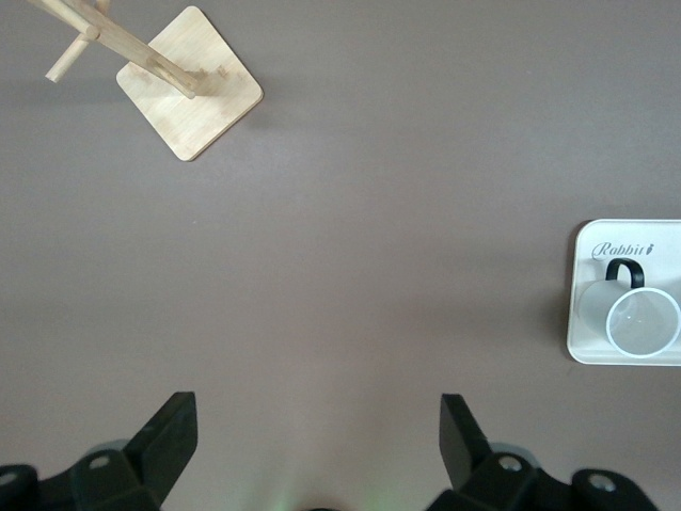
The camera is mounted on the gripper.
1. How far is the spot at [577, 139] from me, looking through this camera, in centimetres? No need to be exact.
59 centimetres
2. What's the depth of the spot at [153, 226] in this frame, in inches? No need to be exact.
25 inches
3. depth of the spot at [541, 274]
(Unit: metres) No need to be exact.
0.62 metres
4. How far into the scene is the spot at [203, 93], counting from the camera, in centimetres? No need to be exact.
60 centimetres
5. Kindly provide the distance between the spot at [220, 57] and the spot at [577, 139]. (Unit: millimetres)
526 millimetres
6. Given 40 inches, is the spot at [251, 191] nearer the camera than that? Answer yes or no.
yes
